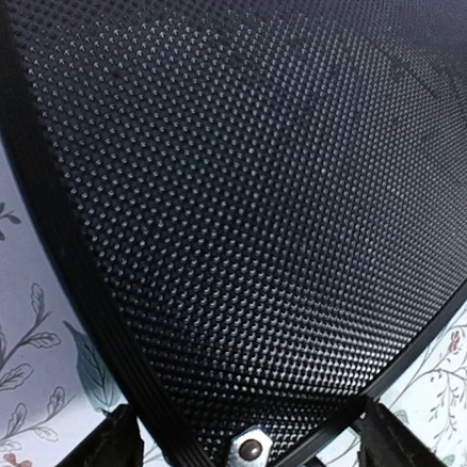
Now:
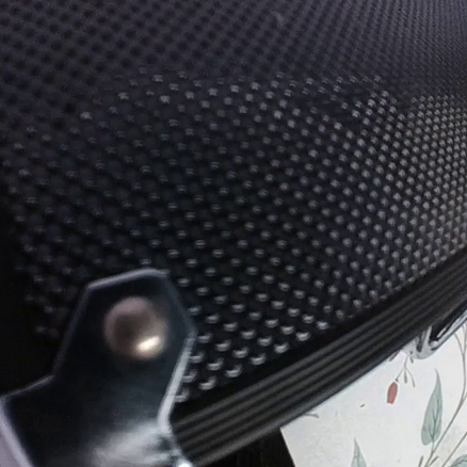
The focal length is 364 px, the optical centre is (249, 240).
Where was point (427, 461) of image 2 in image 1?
hidden
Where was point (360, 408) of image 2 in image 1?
hidden
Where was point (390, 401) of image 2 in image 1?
hidden
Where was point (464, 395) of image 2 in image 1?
hidden
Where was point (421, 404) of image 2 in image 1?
hidden
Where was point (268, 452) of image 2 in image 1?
on the gripper
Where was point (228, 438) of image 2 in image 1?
on the gripper
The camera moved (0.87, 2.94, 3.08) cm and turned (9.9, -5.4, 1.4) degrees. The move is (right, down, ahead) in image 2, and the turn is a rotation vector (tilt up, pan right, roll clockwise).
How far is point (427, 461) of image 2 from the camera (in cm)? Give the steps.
Same point in image 1: hidden, so can't triangulate
Depth by eye ≈ 12.3 cm
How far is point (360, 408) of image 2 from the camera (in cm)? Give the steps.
Same point in image 1: hidden, so can't triangulate
Depth by eye ≈ 11.4 cm
